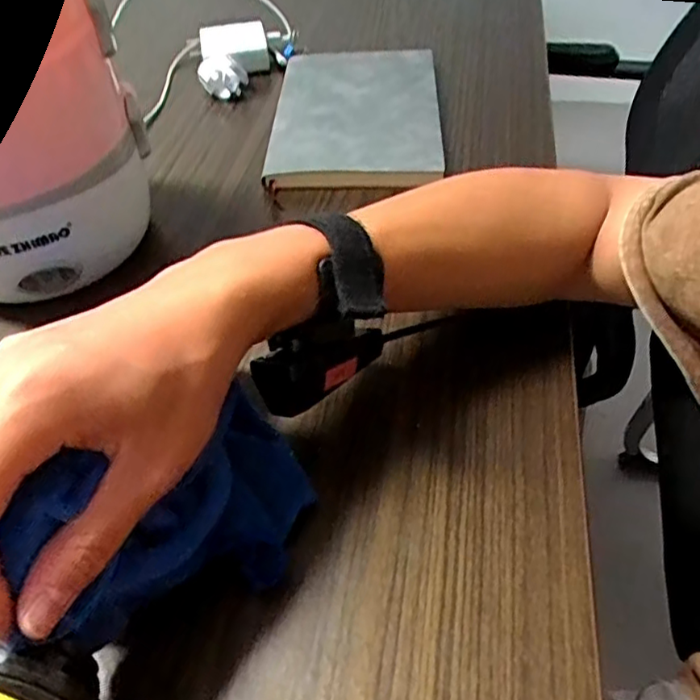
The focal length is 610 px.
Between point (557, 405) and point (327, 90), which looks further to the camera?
point (327, 90)

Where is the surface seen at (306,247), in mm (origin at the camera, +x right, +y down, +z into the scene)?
(-19, -46, 269)

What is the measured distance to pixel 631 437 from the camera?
1.116m

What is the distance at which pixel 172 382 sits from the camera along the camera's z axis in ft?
0.727

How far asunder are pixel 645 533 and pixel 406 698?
44.59 inches

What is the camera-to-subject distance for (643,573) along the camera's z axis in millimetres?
1240

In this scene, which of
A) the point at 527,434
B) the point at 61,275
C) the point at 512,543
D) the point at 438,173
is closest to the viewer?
the point at 512,543

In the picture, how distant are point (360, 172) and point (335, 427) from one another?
22.6 centimetres

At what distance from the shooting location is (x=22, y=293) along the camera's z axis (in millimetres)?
394

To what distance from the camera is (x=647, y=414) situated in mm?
1082

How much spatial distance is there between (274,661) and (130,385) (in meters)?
0.142

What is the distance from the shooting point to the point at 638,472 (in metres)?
1.178

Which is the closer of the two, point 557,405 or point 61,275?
point 557,405

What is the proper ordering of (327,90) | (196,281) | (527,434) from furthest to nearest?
(327,90), (527,434), (196,281)

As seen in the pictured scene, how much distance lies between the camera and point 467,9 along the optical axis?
644 millimetres

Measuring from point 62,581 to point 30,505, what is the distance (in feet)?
0.089

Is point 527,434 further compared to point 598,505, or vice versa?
point 598,505

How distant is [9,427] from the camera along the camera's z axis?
18.7 centimetres

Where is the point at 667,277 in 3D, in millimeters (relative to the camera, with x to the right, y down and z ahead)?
(147, -33, 282)

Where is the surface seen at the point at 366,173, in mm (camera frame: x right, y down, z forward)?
(13, -137, 474)

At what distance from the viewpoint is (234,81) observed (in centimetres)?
58.5

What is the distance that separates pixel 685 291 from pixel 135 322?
238 millimetres

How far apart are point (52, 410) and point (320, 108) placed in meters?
0.419
